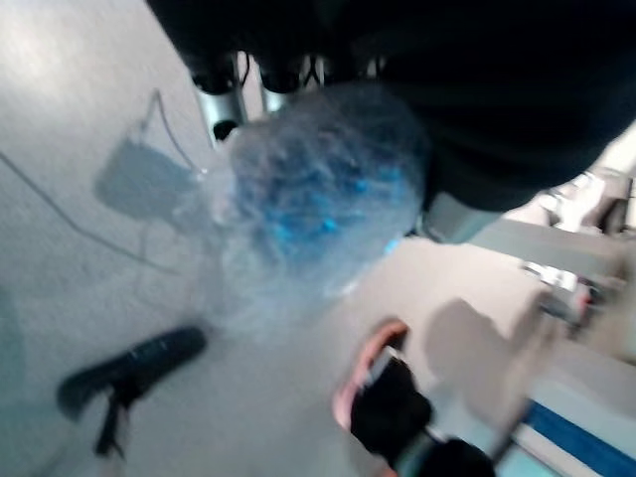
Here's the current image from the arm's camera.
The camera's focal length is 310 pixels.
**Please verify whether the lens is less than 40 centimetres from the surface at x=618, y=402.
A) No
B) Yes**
B

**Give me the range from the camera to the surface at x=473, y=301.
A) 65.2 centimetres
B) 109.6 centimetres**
B

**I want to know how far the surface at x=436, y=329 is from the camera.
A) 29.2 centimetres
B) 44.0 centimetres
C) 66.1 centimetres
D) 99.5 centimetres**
D

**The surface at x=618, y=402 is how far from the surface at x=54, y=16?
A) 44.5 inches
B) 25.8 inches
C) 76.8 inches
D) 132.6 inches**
B

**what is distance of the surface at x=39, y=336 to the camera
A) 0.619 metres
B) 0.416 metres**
B

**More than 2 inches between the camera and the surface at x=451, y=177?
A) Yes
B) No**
A

